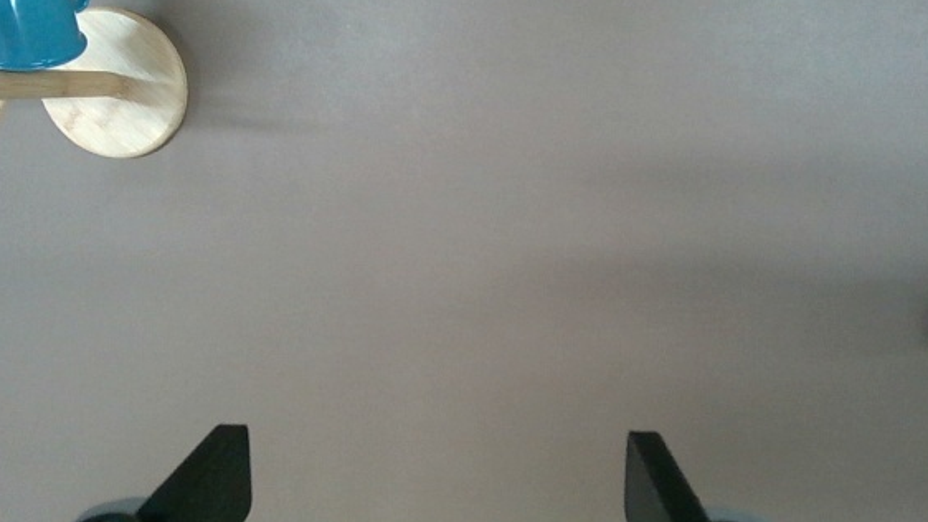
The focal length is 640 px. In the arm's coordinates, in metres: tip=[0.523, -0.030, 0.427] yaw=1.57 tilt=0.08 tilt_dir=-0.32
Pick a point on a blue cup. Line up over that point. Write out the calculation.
Blue cup: pixel (17, 4)
Where the gripper would land: (480, 213)
Gap right in the image ~ -0.296 m
Gap up in the image ~ 0.168 m
Image right, in the arm's axes = (cos(yaw), sin(yaw)) = (cos(1.57), sin(1.57)) = (0.001, 1.000)
Image up, in the arm's axes = (-sin(yaw), cos(yaw)) = (-1.000, 0.001)
Move = gap right * image right + gap up * image up = -0.296 * (0.001, 1.000) + 0.168 * (-1.000, 0.001) = (-0.168, -0.296) m
New position = tip + move = (0.523, -0.030) + (-0.168, -0.296) = (0.355, -0.326) m
Distance to move = sqrt((-0.168)**2 + (-0.296)**2) = 0.340 m
Lined up before the move (within 0.02 m)? 0.340 >= 0.02, so no
